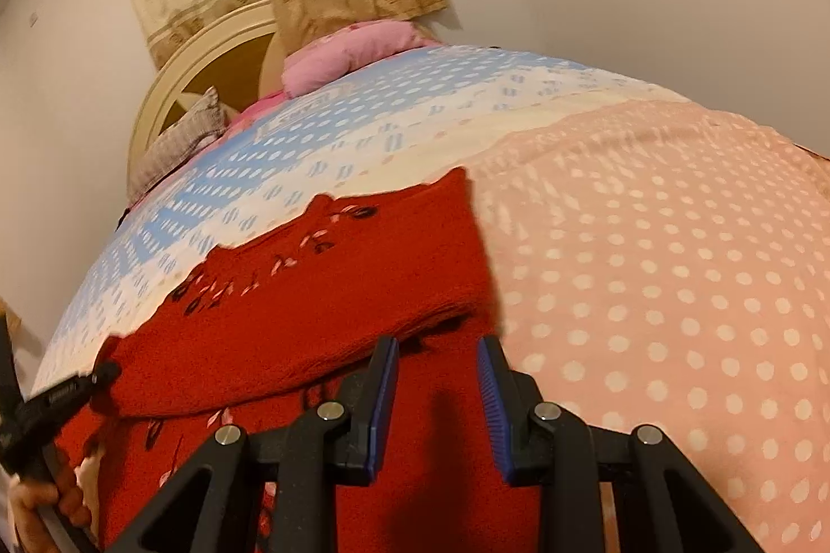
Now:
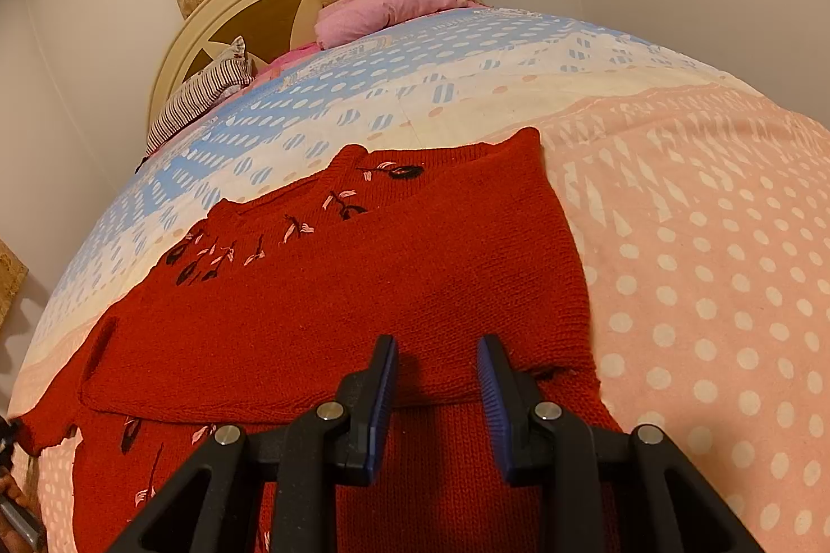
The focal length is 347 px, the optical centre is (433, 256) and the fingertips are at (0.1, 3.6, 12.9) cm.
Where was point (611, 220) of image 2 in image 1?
[514, 230]
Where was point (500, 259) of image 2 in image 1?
[438, 274]
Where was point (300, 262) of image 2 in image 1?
[287, 288]
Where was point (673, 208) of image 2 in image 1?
[566, 214]
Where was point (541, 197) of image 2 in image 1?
[466, 223]
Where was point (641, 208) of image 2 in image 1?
[540, 217]
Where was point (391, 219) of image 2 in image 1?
[354, 250]
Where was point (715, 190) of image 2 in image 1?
[606, 195]
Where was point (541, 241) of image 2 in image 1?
[467, 257]
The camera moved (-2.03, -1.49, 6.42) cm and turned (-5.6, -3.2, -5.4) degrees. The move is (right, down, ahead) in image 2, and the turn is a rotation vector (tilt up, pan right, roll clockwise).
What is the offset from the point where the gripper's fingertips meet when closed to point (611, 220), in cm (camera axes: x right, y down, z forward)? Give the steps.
Match in image 1: (514, 230)
Lens distortion: too large to triangulate
Estimated depth ≈ 15.5 cm
Right of the camera ≈ 8.8 cm
Down from the camera ≈ -1.8 cm
From the fingertips = (right, down, depth) − fingertips = (8.8, -1.8, 15.5) − (0.1, 3.6, 12.9) = (8.7, -5.4, 2.6) cm
Would the fingertips close on that exact spot? no
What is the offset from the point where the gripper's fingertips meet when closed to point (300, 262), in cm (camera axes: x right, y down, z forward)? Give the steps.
Match in image 1: (287, 288)
Lens distortion: small
With the camera's turn undone = (287, 288) rotated by (5.6, 3.2, 5.4) degrees = (309, 241)
Shift in y = 241 − 262 = -21 px
Pixels from centre = 241 − 256 = -15 px
Depth = (focal length × move down − pixels from centre × move ahead) ÷ shift = (347 × (-1.49) − (-15) × 6.42) ÷ (-21) = (-517.03 − (-96.3)) ÷ (-21) = -420.73 ÷ (-21) = 20.0 cm
Right of the camera ≈ -8.1 cm
Down from the camera ≈ 0.4 cm
From the fingertips = (right, down, depth) − fingertips = (-8.1, 0.4, 20.0) − (0.1, 3.6, 12.9) = (-8.2, -3.2, 7.1) cm
Would the fingertips close on that exact spot? no
